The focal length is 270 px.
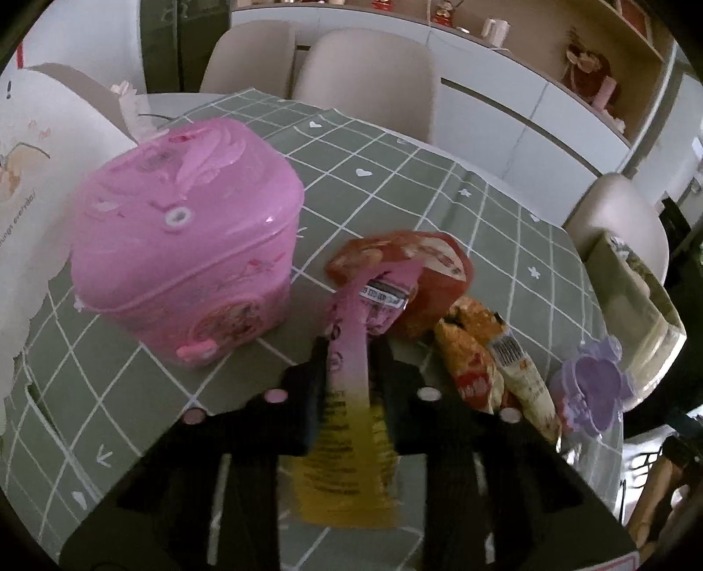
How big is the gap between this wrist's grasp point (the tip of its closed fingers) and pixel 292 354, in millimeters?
31

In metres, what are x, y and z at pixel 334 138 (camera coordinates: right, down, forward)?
(-0.016, -0.158, 0.271)

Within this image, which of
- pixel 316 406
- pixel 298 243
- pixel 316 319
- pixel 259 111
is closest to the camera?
pixel 316 406

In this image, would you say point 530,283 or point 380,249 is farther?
point 530,283

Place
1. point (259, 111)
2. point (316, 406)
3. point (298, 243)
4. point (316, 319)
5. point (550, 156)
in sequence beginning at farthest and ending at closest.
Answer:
point (550, 156) > point (259, 111) > point (298, 243) > point (316, 319) > point (316, 406)

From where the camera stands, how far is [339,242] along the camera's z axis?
18.6cm

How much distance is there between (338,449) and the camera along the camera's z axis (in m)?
0.075

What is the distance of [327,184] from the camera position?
8.65 inches

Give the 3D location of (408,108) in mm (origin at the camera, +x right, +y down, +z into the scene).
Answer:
(176, -505, 665)

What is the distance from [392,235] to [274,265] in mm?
93

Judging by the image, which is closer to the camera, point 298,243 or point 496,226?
point 298,243

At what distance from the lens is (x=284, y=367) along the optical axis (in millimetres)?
133

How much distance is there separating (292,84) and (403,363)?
2.885ft

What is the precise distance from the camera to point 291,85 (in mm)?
668

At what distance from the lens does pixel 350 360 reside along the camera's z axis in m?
0.098

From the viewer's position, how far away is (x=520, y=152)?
754 millimetres

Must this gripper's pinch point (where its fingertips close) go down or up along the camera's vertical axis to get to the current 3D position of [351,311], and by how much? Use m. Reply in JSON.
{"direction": "up", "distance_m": 0.022}

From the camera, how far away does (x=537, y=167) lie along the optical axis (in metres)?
0.760

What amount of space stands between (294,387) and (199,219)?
2.30 inches

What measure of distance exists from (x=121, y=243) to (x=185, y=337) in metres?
0.052

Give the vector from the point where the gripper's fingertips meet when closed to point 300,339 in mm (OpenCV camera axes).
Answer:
(-26, -3, 12)

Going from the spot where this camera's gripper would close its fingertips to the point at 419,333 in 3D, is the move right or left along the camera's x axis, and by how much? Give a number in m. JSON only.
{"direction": "right", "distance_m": 0.039}

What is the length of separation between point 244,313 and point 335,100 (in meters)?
0.765

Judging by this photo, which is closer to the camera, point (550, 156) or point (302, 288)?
point (302, 288)

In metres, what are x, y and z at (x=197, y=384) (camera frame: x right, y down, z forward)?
(-0.079, 0.054, 0.118)

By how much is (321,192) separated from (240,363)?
0.481 ft

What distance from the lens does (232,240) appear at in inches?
2.83
